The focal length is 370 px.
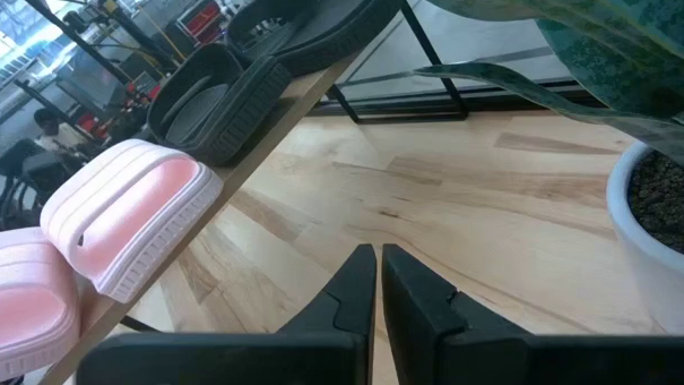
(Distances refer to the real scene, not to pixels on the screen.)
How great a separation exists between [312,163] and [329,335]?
1.760 ft

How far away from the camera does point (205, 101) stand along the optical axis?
1.131 feet

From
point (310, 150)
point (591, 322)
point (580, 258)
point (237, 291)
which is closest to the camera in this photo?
point (591, 322)

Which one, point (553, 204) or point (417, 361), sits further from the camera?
point (553, 204)

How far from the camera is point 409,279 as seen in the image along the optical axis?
8.0 centimetres

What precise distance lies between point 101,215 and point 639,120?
0.932 feet

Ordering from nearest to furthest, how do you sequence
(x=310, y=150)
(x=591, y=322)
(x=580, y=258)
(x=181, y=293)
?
(x=591, y=322)
(x=580, y=258)
(x=181, y=293)
(x=310, y=150)

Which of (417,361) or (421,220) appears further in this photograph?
(421,220)

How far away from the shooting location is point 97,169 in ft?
0.96

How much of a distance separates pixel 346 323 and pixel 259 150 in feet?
0.78

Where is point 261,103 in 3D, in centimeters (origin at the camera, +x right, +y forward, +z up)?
(-5.7, 26.0, 6.3)

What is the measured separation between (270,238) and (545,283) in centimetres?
34.1

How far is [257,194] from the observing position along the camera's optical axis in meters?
0.62

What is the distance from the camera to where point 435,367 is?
6.1 cm

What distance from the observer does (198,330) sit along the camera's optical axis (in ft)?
1.44

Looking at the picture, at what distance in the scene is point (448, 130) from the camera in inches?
16.06

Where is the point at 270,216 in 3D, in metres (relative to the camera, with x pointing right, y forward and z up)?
(-0.104, 0.532, -0.035)

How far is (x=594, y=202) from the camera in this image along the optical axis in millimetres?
248

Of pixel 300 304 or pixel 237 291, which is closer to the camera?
pixel 300 304

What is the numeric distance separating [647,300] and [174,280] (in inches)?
23.50

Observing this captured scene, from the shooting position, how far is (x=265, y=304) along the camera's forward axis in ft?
1.30

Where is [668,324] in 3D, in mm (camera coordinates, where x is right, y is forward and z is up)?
(157, 174, -63)

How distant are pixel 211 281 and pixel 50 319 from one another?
27.1 cm
